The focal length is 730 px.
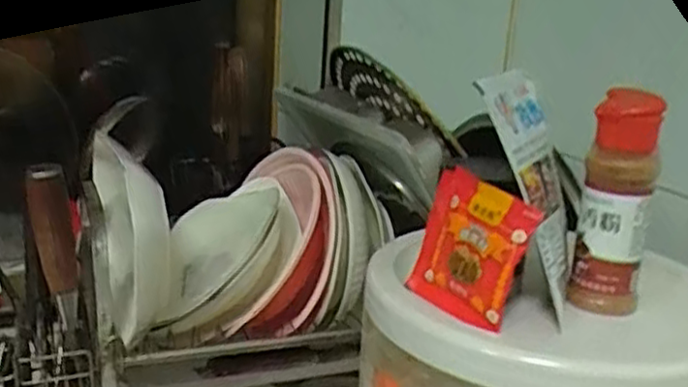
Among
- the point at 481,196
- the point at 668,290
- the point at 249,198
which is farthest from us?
the point at 249,198

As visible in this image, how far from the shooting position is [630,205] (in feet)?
1.359

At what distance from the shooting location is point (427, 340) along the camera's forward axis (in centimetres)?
41.1

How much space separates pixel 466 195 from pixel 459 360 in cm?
9.4

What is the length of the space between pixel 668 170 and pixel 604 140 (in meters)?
0.410

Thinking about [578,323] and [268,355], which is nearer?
[578,323]

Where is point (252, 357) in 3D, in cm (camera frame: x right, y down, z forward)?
(-7.9, 14.2, 63.2)

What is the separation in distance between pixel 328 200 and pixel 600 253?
0.737 ft

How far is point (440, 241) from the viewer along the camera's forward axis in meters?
0.432

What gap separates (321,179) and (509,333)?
218 mm

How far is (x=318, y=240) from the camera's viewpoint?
58.3 centimetres

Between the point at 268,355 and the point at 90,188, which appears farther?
the point at 268,355

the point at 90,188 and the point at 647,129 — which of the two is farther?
the point at 90,188

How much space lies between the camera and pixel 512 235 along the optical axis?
1.297 feet

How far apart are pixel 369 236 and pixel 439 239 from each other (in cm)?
18.3

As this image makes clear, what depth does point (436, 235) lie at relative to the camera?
0.433 m

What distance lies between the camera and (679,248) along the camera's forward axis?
0.626 m

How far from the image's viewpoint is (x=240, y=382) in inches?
24.11

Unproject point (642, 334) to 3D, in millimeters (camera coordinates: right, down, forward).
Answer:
(174, 82, 424)

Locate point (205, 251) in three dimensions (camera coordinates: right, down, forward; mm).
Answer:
(-120, 50, 632)

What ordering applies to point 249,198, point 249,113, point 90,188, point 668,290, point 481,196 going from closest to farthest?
point 481,196
point 668,290
point 90,188
point 249,198
point 249,113

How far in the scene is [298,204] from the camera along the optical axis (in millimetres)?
660

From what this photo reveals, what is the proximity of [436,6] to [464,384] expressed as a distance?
0.575 m
